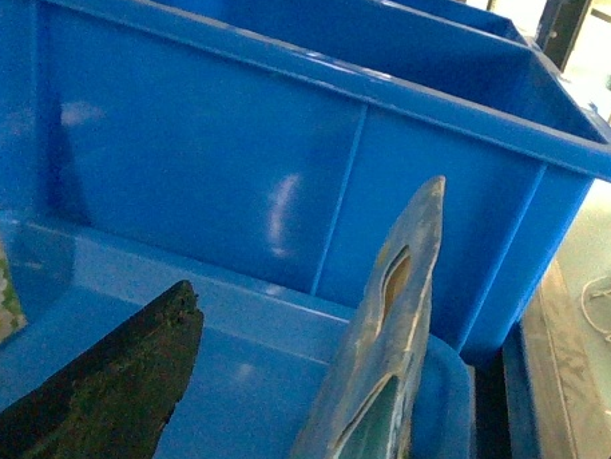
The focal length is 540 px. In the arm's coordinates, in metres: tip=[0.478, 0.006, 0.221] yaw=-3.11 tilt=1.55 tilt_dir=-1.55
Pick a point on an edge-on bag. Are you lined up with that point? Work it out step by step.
Edge-on bag: at (384, 370)
Where the gripper would land if lowered straight down: (373, 450)
Gap right in the picture ≈ 0.000 m
Gap up in the picture ≈ 0.012 m
Picture right, in the arm's axes = (cos(yaw), sin(yaw)) = (cos(-3.11), sin(-3.11)) = (-1.000, -0.032)
Picture up, in the arm's axes = (-sin(yaw), cos(yaw)) = (0.032, -1.000)
Move = gap right * picture right + gap up * picture up = 0.000 * (-1.000, -0.032) + 0.012 * (0.032, -1.000) = (0.000, -0.012) m
Goal = tip + move = (0.478, 0.006) + (0.000, -0.012) = (0.478, -0.006) m
Length of the move = sqrt(0.000^2 + (-0.012)^2) = 0.012 m
Lined up (within 0.02 m)? 0.012 < 0.02, so yes
